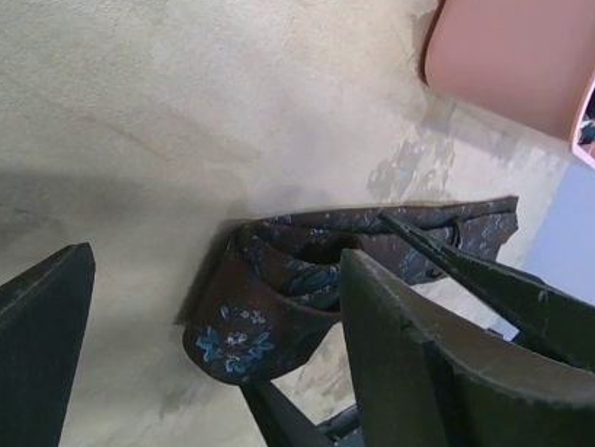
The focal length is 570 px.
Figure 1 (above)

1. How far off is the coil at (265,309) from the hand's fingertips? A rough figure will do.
The coil at (265,309) sits 65mm from the gripper's fingertips.
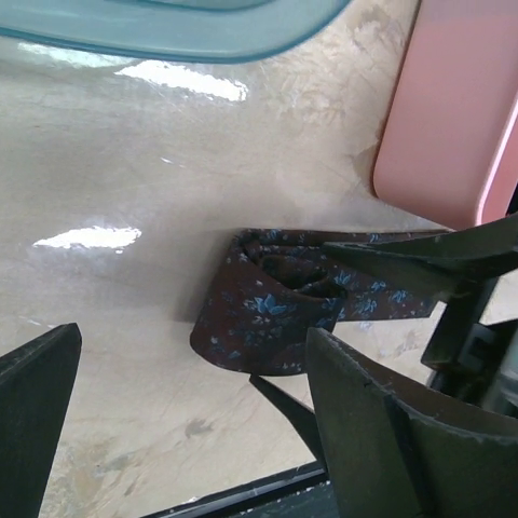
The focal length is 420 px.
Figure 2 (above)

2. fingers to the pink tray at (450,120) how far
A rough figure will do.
The straight-line distance between the gripper tips and the pink tray at (450,120) is 194mm.
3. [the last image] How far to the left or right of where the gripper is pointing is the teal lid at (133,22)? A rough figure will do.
The side-to-side move that centers the gripper on the teal lid at (133,22) is 14mm left.
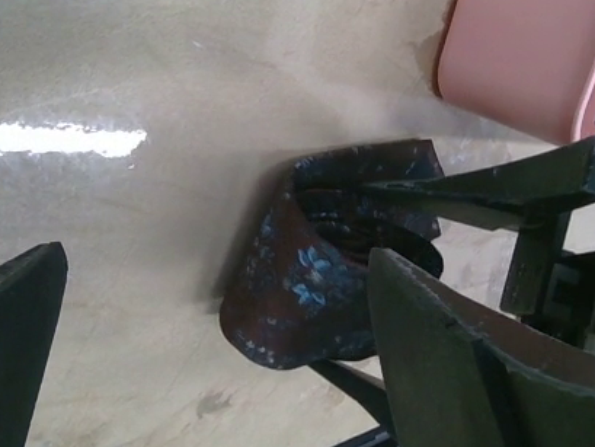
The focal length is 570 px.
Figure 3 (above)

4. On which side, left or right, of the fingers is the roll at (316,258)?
The roll at (316,258) is positioned to the gripper's right.
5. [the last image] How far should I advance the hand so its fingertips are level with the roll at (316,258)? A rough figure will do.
Projected onto the approach axis, the distance from the fingertips to the roll at (316,258) comes to 38mm.
